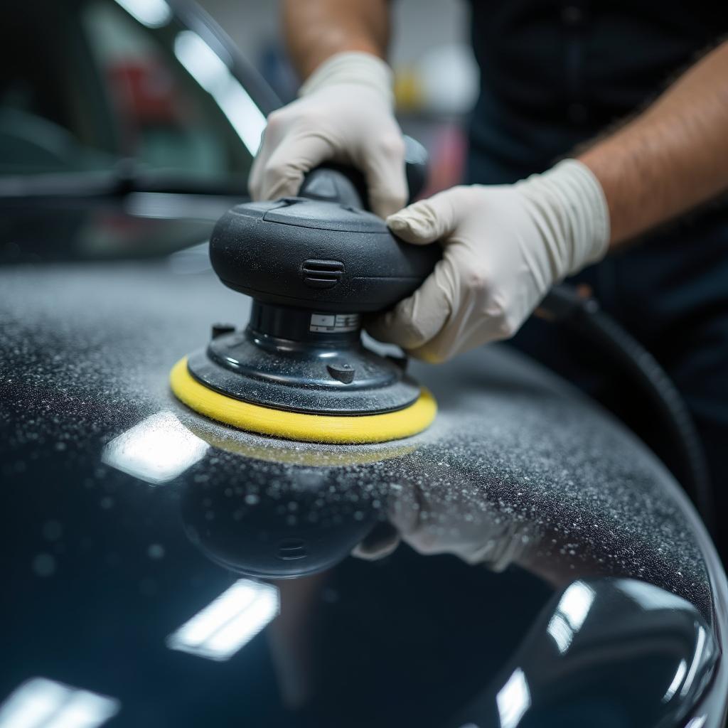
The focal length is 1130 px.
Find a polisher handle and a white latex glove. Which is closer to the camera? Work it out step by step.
Polisher handle: at (321, 247), depth ≈ 59.3 cm
White latex glove: at (494, 258), depth ≈ 69.4 cm
Compare the depths: 59.3 < 69.4
Closer: polisher handle
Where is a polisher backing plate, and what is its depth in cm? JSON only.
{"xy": [298, 420], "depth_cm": 58.6}
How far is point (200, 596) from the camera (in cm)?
47.4
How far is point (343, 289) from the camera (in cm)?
60.6
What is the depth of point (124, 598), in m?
0.467
